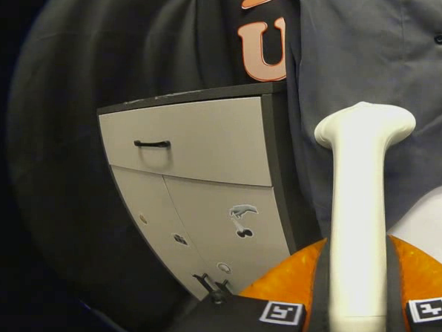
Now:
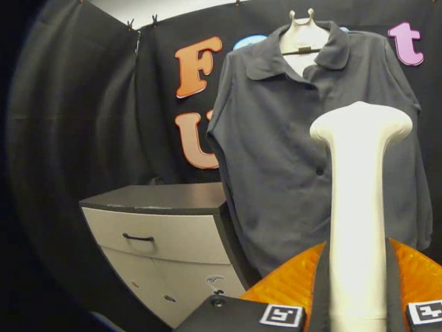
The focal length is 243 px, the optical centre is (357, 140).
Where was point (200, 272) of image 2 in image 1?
[226, 198]
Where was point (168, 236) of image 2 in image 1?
[190, 139]
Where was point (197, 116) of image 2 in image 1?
[263, 25]
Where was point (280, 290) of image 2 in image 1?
on the gripper
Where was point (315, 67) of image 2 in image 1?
out of view
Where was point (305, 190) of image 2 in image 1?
[414, 63]
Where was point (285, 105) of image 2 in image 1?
out of view
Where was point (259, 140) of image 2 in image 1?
out of view
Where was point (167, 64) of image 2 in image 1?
out of view
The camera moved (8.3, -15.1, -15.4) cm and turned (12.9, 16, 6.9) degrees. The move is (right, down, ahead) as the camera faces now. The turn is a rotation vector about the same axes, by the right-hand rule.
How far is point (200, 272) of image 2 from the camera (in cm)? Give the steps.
Match in image 1: (226, 198)
Lens distortion: too large to triangulate
Depth ≈ 41.1 cm
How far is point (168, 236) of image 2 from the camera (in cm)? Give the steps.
Match in image 1: (190, 139)
Lens distortion: too large to triangulate
Depth ≈ 38.9 cm
